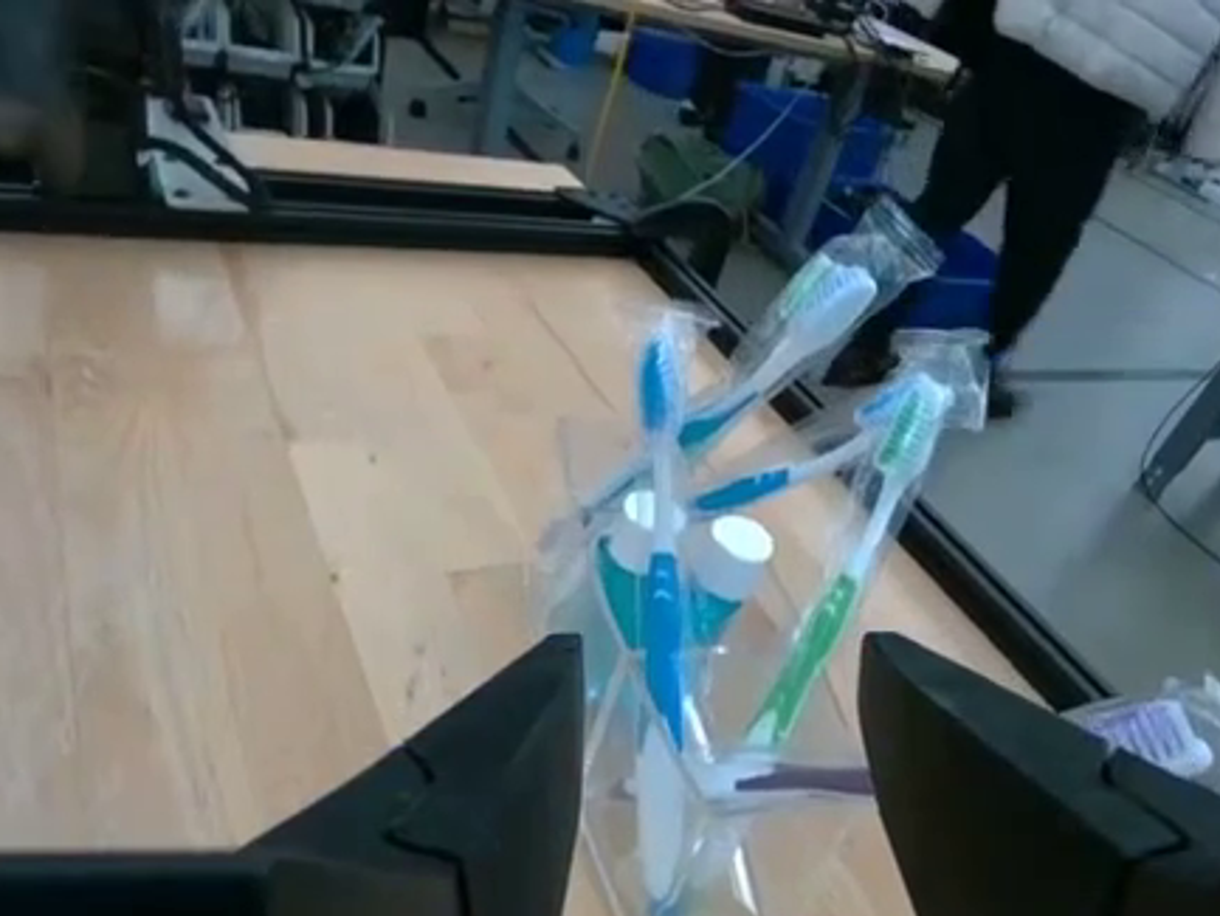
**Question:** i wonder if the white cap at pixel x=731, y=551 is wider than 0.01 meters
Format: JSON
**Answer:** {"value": true}

